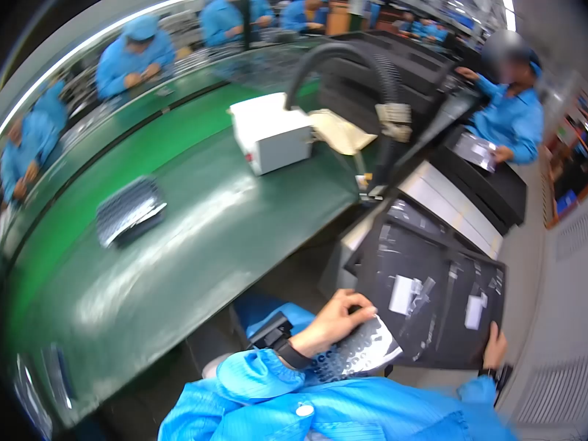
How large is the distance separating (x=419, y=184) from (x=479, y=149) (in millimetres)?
352

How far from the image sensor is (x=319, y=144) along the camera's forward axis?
52.3 cm

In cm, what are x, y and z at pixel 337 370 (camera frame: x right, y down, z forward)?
(6.8, 25.1, 31.2)

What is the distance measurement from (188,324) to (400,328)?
1.286 ft

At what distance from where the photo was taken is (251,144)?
0.450 meters

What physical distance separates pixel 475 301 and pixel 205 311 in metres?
0.581

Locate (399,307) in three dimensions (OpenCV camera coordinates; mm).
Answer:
(203, 170, 383)

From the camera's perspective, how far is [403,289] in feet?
1.300

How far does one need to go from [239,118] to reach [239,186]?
6.13 inches

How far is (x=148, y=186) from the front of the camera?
42.1 centimetres

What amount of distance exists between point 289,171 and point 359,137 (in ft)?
0.731

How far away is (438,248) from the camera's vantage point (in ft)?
1.439

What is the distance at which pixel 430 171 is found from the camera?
690mm

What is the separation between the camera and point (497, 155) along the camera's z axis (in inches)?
21.91

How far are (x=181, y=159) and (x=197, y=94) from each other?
14.59 inches

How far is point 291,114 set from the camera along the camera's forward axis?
17.71 inches

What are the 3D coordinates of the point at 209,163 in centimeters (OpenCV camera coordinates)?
(-20.0, -13.4, 49.4)

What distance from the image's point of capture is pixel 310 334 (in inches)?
11.45
